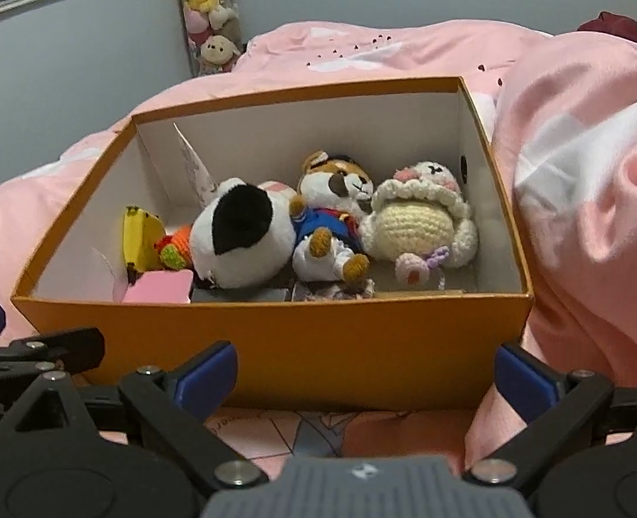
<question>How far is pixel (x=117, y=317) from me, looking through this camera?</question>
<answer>21.2 centimeters</answer>
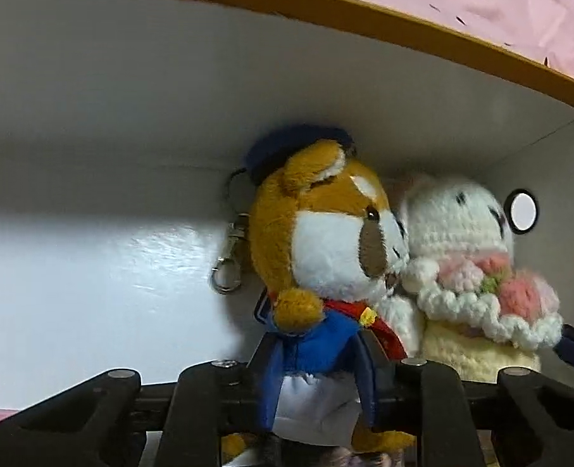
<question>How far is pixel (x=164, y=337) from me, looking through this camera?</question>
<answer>19.1 centimeters</answer>
